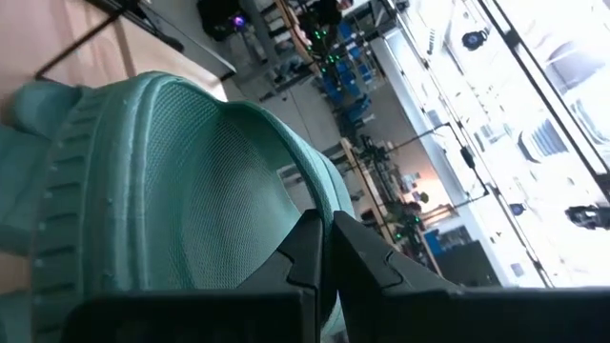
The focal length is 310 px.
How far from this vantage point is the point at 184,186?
0.124 metres

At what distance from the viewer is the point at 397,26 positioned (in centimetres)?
480.9

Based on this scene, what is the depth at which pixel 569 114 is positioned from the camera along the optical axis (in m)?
2.214

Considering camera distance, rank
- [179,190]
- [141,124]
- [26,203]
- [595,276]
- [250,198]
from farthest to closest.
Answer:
[595,276] > [26,203] > [250,198] > [179,190] > [141,124]

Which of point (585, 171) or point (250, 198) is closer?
point (250, 198)

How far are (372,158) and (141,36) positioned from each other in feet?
10.189

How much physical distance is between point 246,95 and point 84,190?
3646mm

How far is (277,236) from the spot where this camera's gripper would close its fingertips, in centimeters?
5.8

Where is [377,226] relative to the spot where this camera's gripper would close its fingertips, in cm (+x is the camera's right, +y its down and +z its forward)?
(69.8, 53.1, 286.3)

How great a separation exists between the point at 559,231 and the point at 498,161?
3.530 feet

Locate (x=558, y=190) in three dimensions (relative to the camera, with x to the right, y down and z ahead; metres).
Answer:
(3.053, 0.256, 3.685)

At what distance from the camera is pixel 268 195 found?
16.2 cm

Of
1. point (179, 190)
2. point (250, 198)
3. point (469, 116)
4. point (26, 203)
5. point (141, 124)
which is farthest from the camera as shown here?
point (469, 116)

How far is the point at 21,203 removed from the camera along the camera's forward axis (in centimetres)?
27.3

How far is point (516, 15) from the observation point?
2.670 m

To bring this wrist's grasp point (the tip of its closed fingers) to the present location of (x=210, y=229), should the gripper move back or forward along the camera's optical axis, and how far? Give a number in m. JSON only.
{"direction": "forward", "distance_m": 0.025}

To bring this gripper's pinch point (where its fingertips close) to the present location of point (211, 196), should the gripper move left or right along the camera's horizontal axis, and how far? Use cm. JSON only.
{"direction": "left", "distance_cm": 5.2}

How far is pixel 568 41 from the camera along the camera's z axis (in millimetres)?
2527

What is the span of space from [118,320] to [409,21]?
18.002ft

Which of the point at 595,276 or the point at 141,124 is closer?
the point at 141,124

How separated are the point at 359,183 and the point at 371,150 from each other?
1.640 ft

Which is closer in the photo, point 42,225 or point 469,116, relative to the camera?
point 42,225

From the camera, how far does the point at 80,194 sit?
0.079 m

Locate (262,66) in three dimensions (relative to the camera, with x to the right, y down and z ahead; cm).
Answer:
(-46.8, -116.5, 352.1)

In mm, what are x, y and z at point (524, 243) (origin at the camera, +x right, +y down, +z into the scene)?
(2831, 957, 3938)

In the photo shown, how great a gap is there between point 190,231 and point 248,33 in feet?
12.498

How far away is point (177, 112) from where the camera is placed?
11.8 cm
